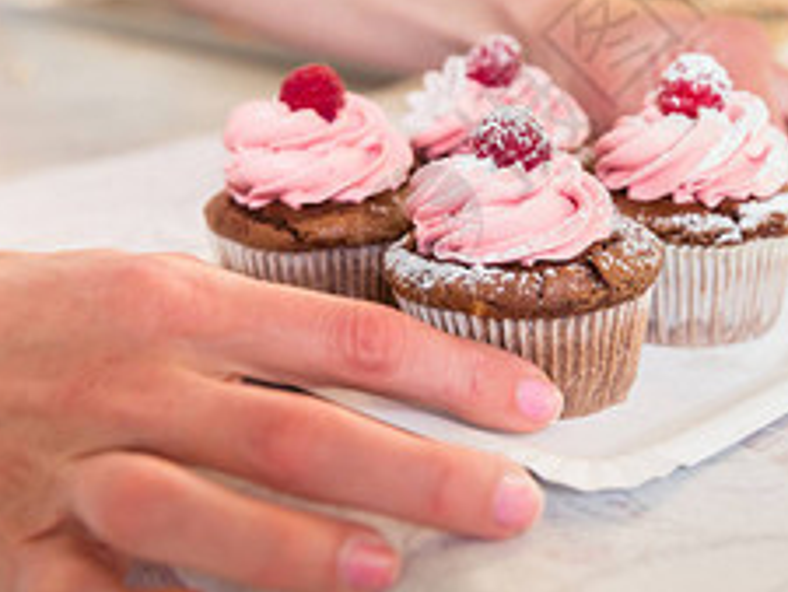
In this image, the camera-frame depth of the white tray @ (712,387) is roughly 65.0 cm.
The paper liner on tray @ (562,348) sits 64.0 cm from the camera.
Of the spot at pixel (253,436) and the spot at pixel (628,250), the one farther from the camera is the spot at pixel (628,250).
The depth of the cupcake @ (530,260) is 65.7 cm.
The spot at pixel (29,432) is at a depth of 56.1 cm.
